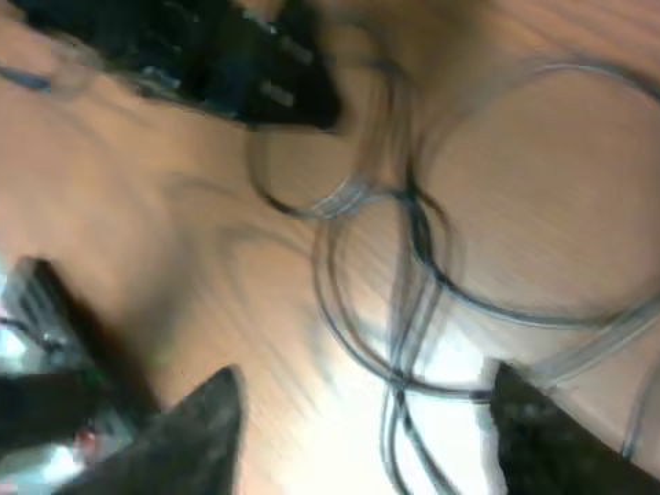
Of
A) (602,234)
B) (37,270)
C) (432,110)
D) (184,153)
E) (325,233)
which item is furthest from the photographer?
(37,270)

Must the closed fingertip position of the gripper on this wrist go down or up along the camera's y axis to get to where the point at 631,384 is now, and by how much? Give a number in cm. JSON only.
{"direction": "down", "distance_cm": 3.3}

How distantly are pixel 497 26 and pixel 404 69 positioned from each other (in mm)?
64

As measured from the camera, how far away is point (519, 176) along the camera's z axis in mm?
253

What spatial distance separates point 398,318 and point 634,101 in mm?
180

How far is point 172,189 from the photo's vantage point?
428mm

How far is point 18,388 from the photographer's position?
0.365m

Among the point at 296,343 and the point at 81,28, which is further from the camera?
the point at 296,343

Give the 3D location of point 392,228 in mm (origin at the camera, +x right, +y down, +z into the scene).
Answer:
(42, -12, 294)

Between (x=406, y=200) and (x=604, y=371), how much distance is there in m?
0.149

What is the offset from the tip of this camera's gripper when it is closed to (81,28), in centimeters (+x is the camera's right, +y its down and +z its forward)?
(-10.2, -12.1, 8.4)

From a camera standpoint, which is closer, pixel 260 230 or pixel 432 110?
pixel 432 110

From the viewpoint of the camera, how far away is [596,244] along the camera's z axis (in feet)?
0.742

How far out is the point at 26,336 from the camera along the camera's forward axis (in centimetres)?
49.2

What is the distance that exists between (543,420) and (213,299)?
1.102ft

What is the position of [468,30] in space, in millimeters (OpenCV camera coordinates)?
(90, -140, 282)

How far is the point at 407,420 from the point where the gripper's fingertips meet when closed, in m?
0.195

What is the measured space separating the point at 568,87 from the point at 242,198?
25.0 cm

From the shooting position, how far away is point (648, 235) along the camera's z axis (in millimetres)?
214

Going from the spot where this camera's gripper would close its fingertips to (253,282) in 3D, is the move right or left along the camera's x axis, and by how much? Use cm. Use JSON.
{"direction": "left", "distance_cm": 6.5}

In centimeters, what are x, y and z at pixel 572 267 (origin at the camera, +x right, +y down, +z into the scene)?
(13.0, 1.1, 23.1)

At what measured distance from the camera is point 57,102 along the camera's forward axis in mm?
583

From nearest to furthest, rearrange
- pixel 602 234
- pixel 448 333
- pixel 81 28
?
pixel 81 28 → pixel 602 234 → pixel 448 333

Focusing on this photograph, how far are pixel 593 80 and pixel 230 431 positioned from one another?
25.7 centimetres

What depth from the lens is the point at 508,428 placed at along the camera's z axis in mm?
83

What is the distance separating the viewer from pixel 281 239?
34.6 cm

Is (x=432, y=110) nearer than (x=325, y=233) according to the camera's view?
Yes
